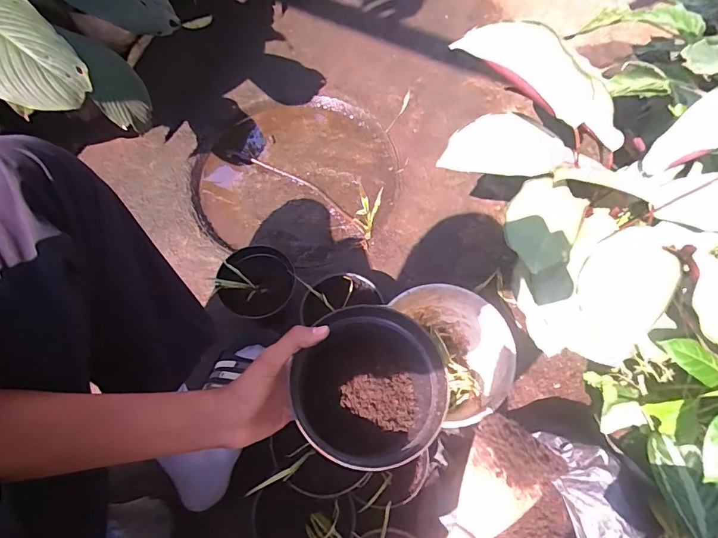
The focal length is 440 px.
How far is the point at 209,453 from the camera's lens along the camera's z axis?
587 millimetres

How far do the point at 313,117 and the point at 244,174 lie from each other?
0.224m

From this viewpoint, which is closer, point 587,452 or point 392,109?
point 587,452

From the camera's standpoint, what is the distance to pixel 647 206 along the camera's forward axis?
59.9 centimetres

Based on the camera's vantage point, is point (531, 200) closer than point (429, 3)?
Yes

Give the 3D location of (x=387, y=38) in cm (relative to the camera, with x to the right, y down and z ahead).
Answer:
(7.3, -59.8, 113.3)

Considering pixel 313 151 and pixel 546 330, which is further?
pixel 313 151

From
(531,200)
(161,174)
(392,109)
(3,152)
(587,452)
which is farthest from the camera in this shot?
(392,109)

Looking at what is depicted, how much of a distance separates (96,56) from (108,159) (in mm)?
197

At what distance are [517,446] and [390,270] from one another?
0.520 metres

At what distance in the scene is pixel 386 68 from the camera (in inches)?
43.56

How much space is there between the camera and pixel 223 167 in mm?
954

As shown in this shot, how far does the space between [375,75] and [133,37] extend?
57.7cm

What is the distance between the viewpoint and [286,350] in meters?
0.399

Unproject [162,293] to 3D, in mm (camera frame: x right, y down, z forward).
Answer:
(-229, 29, 510)

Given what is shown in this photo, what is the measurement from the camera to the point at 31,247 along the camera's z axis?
0.370 m

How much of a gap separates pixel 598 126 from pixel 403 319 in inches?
14.46

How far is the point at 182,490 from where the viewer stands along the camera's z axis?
59.8cm

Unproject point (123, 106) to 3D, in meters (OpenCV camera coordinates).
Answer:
(-0.453, -0.312, 0.842)

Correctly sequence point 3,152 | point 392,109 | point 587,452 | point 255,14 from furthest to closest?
point 255,14
point 392,109
point 587,452
point 3,152

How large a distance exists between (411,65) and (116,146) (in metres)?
0.717

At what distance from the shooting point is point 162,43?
1.137 m

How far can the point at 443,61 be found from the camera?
43.72 inches
